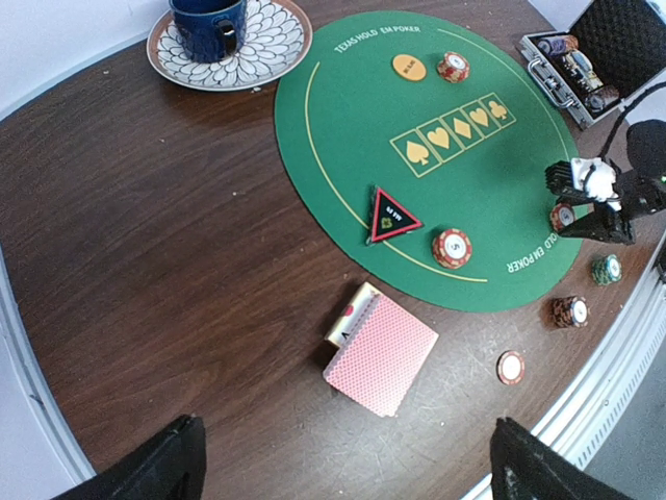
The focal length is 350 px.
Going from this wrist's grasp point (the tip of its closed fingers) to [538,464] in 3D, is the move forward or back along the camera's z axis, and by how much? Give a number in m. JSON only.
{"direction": "back", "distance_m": 0.029}

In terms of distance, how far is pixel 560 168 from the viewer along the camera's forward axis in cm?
31.5

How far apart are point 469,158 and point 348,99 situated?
171mm

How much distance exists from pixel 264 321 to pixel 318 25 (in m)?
0.411

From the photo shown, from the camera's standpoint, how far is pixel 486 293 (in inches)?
14.74

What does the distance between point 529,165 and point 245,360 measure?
447mm

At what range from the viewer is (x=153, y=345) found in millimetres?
290

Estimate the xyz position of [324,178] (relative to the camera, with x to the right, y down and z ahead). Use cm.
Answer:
(-1.9, -8.7, 36.5)

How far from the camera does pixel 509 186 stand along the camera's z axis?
1.382 ft

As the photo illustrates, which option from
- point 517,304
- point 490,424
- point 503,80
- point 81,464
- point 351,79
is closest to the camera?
point 81,464

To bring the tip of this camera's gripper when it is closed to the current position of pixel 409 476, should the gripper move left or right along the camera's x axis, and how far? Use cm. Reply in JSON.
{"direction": "right", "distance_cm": 6.8}

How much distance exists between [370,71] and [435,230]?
0.231 m

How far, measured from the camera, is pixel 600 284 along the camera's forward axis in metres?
0.425

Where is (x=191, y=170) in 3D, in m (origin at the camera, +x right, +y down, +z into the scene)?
(-0.157, -0.095, 0.338)

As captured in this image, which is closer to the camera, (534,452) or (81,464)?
(534,452)

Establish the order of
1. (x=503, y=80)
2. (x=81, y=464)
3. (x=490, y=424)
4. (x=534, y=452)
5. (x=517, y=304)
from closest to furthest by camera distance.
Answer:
(x=534, y=452), (x=81, y=464), (x=490, y=424), (x=517, y=304), (x=503, y=80)

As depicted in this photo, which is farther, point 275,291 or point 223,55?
point 223,55

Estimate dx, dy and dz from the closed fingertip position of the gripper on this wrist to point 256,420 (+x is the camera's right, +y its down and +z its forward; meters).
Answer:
(-0.080, 0.094, 0.202)

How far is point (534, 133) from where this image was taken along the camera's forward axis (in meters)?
0.463

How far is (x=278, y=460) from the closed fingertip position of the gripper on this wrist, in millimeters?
245

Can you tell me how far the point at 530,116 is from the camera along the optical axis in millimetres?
472

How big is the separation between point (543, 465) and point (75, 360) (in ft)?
1.223

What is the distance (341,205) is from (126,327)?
0.249 m

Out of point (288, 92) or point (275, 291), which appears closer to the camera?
point (275, 291)

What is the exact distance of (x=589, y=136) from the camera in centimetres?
51.0

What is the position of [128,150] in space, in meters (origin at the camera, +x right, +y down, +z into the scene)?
(-0.237, -0.122, 0.327)

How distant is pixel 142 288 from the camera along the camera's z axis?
0.983 ft
